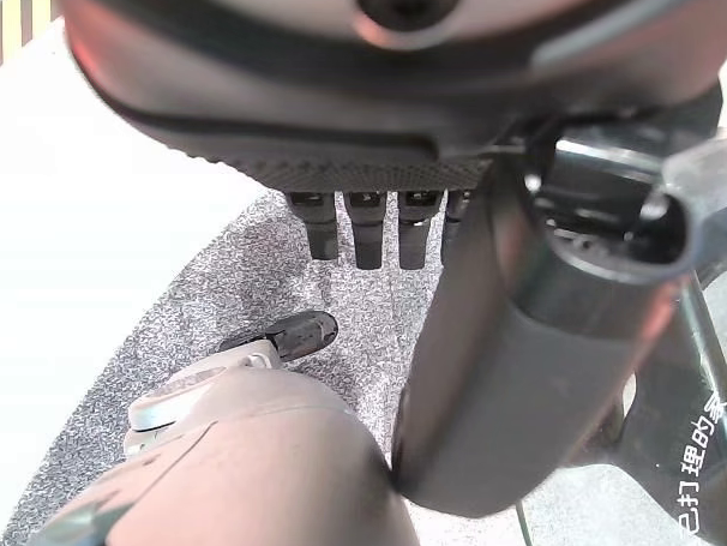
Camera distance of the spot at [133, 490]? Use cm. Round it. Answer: 10 cm
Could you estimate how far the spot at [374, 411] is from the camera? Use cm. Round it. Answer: 60 cm
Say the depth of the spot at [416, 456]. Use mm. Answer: 83 mm
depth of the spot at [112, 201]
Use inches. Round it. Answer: 22 in
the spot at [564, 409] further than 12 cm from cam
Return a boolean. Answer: false
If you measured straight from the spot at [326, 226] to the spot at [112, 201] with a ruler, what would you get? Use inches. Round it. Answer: 21 in
